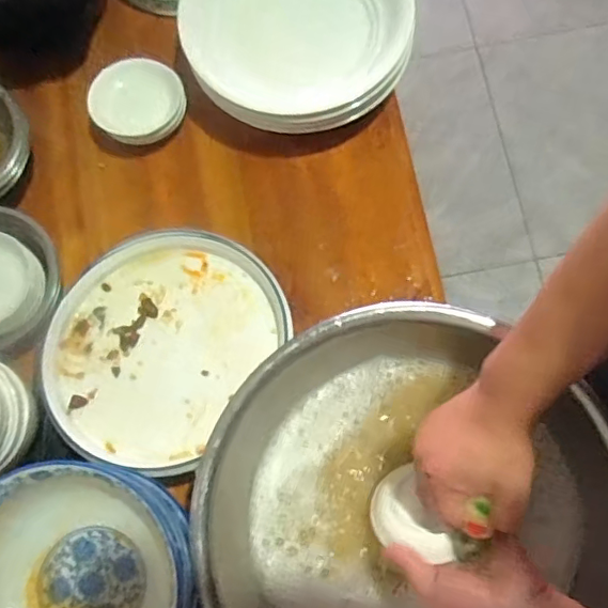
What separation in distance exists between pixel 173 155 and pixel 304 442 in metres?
0.353

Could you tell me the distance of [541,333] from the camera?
402mm

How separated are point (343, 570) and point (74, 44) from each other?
62.1 cm

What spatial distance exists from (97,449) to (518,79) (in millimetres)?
1378

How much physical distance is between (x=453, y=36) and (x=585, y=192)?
0.500 metres

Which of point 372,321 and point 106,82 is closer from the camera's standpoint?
point 372,321

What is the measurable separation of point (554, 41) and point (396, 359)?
1303mm

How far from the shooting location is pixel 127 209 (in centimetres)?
68.7

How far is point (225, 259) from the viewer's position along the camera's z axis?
24.87 inches

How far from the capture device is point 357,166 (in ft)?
2.185

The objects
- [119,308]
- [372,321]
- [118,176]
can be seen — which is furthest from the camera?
[118,176]

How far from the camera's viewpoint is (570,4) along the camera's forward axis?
1.554m

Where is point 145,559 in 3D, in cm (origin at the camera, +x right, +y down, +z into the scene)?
(-13.5, 22.2, 50.7)

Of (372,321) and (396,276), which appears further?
(396,276)

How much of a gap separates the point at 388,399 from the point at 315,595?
0.194 metres

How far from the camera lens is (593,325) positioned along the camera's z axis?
38.4 centimetres

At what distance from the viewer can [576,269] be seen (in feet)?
1.253

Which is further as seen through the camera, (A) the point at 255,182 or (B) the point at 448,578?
(A) the point at 255,182

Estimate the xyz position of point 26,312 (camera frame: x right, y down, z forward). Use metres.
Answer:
(-0.289, 0.012, 0.647)

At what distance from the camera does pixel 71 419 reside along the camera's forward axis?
575 millimetres

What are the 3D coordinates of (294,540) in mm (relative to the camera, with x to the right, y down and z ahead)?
(-8, 221, 537)

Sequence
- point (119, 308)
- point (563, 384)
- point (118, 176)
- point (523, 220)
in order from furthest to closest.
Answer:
point (523, 220), point (118, 176), point (119, 308), point (563, 384)

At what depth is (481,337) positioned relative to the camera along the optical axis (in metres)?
0.520
